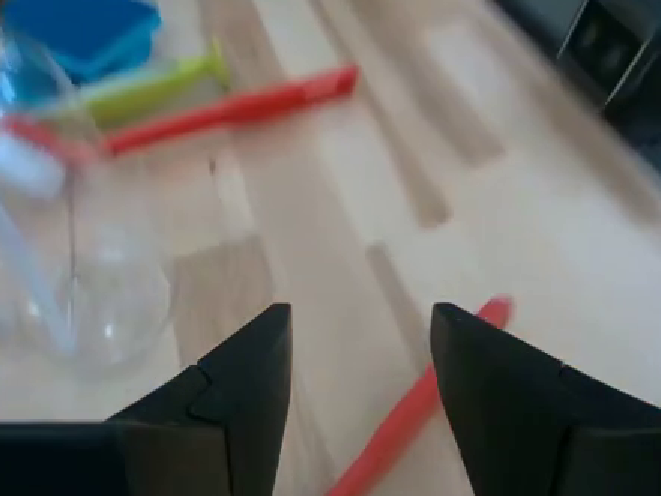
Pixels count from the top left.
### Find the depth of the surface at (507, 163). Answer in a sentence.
The surface at (507, 163) appears at a camera distance of 0.245 meters.

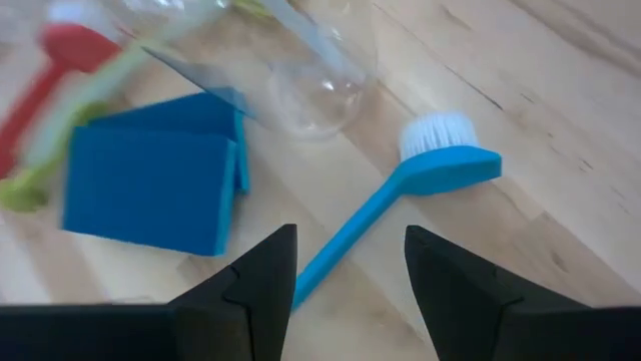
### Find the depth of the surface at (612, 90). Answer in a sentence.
The surface at (612, 90) appears at a camera distance of 0.156 meters.

